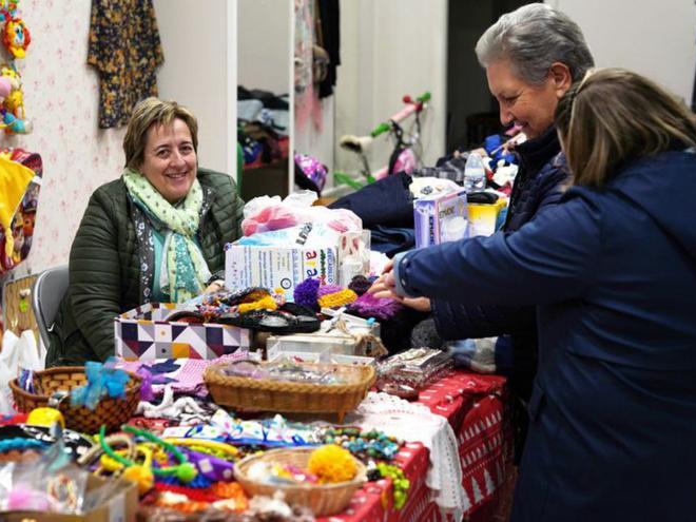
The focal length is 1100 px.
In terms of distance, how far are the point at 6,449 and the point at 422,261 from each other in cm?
90

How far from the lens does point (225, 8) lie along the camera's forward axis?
593 centimetres

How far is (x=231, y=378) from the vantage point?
2.26 metres

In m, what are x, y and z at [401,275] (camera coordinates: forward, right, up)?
(2.36, 0.11, -0.03)

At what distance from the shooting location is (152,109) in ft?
11.5

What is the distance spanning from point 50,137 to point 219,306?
2.68 meters

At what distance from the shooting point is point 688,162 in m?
2.02

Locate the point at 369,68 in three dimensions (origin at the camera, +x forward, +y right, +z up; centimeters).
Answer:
(894, 18, 157)

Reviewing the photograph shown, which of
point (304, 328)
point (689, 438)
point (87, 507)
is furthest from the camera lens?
point (304, 328)

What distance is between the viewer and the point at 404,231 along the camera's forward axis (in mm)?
3700

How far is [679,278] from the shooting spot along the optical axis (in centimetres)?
203

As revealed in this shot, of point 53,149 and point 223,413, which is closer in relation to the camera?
point 223,413

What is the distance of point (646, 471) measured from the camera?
2112mm

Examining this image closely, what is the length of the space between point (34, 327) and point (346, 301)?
8.60 ft

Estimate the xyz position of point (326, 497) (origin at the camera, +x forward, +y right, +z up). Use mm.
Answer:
(1822, -36, -391)

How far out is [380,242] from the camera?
3697 millimetres

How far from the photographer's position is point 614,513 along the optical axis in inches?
84.4

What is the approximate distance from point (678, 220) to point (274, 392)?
853mm

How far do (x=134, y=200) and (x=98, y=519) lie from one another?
196cm

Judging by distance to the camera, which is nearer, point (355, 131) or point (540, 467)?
point (540, 467)

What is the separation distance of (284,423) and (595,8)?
635 cm

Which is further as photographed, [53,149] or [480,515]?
[53,149]

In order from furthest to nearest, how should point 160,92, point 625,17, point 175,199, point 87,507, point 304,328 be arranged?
point 625,17
point 160,92
point 175,199
point 304,328
point 87,507
